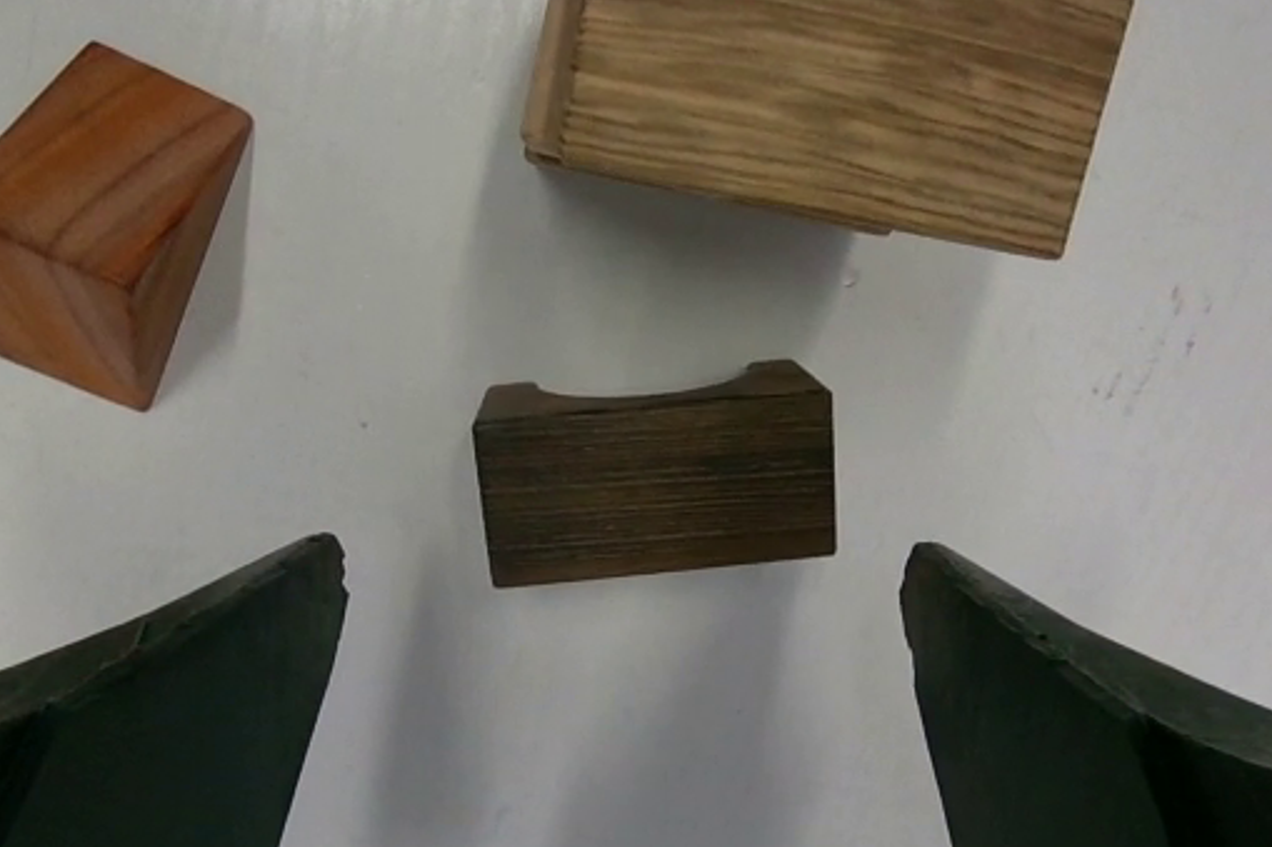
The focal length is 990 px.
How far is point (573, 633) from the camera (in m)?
0.202
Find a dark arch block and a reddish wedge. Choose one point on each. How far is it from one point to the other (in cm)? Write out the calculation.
Dark arch block: pixel (655, 470), depth ~ 16.4 cm
Reddish wedge: pixel (96, 221), depth ~ 15.2 cm
Gap across the image ~ 9.6 cm
Depth gap = 16.4 - 15.2 = 1.2 cm
Distance = sqrt(gap across the image**2 + depth gap**2) = sqrt(9.6**2 + 1.2**2) = 9.7 cm
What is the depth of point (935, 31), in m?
0.106
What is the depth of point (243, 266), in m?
0.178
